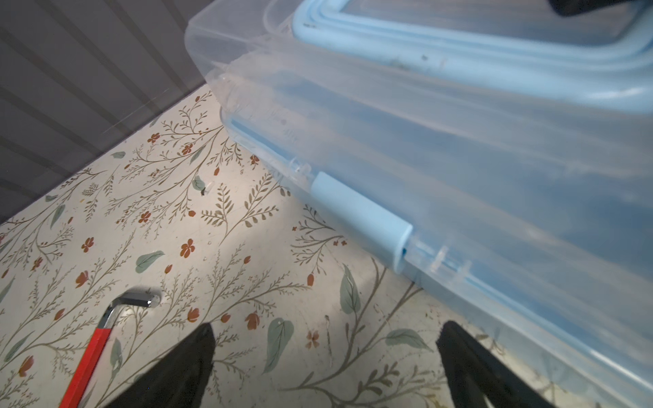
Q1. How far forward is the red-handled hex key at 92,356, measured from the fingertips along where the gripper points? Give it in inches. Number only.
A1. 2.3

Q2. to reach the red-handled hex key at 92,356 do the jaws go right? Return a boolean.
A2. False

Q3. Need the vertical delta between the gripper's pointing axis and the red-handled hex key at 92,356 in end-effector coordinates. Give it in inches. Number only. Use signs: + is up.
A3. -4.0

